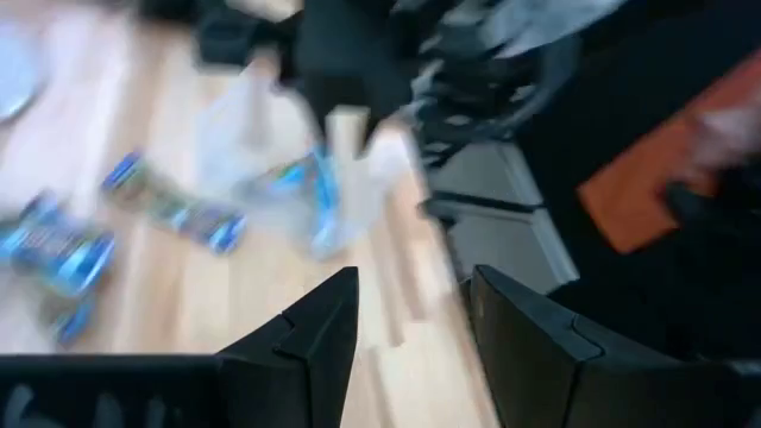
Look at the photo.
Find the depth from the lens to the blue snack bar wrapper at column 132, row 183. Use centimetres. 36.9 cm.
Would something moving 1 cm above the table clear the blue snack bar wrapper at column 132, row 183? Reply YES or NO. NO.
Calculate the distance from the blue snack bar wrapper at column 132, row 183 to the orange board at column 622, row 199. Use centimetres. 207.7 cm.
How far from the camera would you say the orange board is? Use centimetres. 188.4 cm.
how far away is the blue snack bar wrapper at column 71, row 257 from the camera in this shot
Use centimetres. 29.7 cm.
